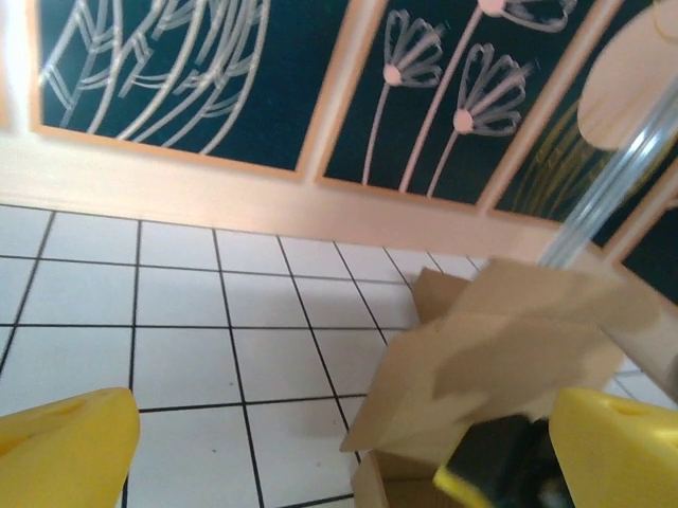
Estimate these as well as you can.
1. I'd like the distance from the camera to pixel 250,134. Use centimetres. Just the number.
55.4
2. Which of the two, pixel 425,131 or pixel 228,119, is further from the camera?
pixel 425,131
3. Which is closer: pixel 59,372, pixel 82,406?
pixel 82,406
4. please estimate depth for pixel 462,223
Use centimetres. Just the number.
78.2
5. How far do you reckon pixel 520,200 is from pixel 228,119, in centimetres? Just the number.
55.7
6. Depth to pixel 520,200, please. Use centimetres. Just the number.
79.3
